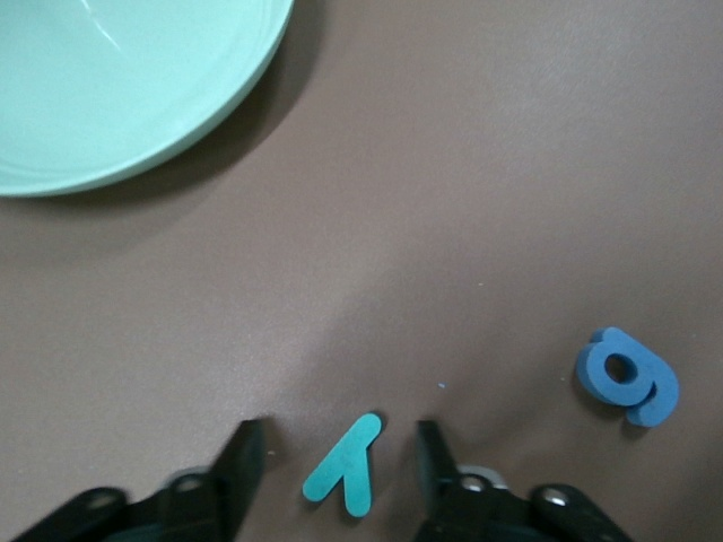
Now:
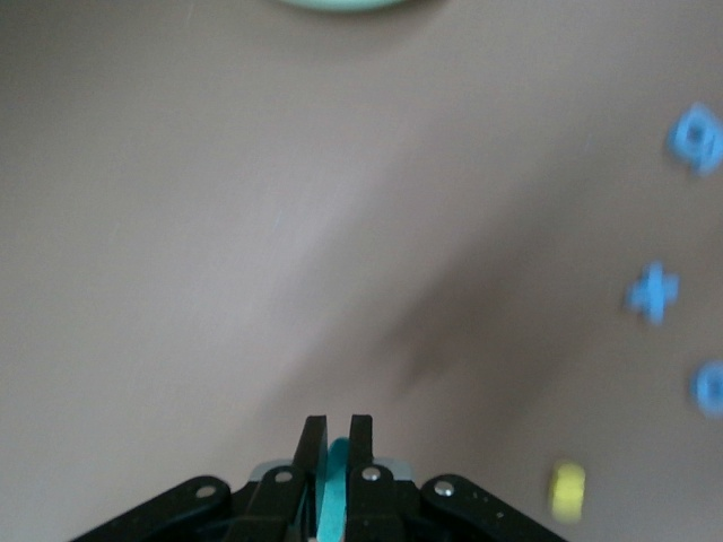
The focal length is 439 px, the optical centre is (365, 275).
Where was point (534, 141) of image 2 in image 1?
[358, 379]
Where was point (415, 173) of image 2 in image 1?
[159, 437]
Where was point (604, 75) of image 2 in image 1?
[464, 271]
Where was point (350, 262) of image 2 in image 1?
out of view
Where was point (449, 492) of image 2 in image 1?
on the gripper
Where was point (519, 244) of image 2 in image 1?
out of view
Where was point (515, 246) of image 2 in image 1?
out of view
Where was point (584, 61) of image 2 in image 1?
[431, 252]
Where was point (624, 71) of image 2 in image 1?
[494, 265]
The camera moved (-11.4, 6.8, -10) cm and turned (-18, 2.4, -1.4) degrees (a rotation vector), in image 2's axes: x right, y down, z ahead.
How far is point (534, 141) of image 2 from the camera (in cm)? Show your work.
Same point in image 1: (358, 379)
Lens distortion: small
Without the rotation = (358, 379) rotated by (18, -2.4, 1.4) degrees = (339, 239)
Disparity in x = 339 - 534 = -195 px
Pixels from centre = 339 - 365 = -26 px
Depth = (focal length * move right - pixels from centre * move ahead) / disparity = (439 * (-11.4) - (-26) * (-10)) / (-195) = (-5004.6 - 260) / (-195) = -5264.6 / (-195) = 27.0 cm
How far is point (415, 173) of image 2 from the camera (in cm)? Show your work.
Same point in image 1: (159, 437)
Lens distortion: small
Without the rotation = (159, 437) rotated by (18, -2.4, 1.4) degrees = (147, 289)
Disparity in x = 147 - 415 = -268 px
Pixels from centre = 147 - 365 = -218 px
Depth = (focal length * move right - pixels from centre * move ahead) / disparity = (439 * (-11.4) - (-218) * (-10)) / (-268) = (-5004.6 - 2180) / (-268) = -7184.6 / (-268) = 26.8 cm
